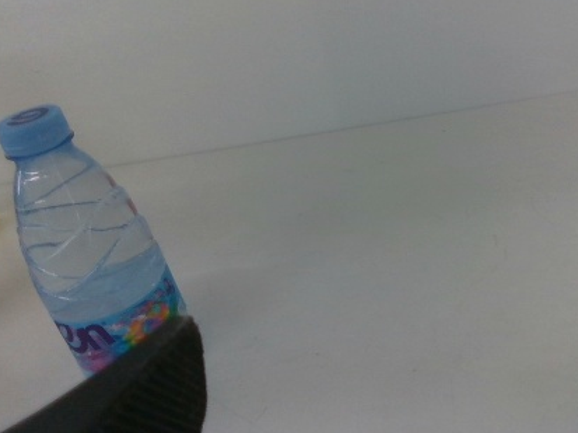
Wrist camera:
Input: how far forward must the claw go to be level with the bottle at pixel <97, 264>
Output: 19.0 centimetres
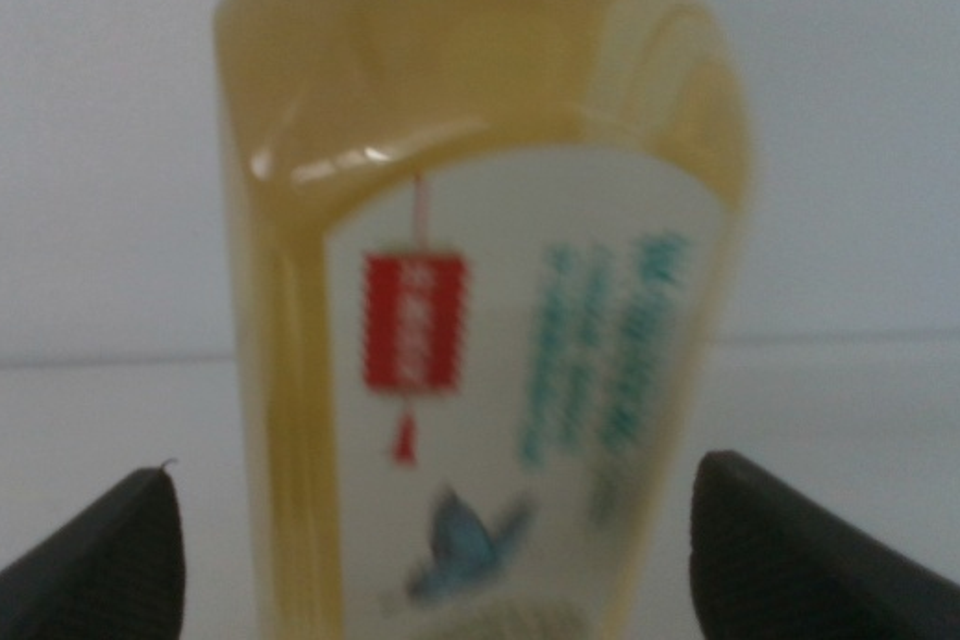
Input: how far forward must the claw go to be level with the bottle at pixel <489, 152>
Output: 14.0 centimetres
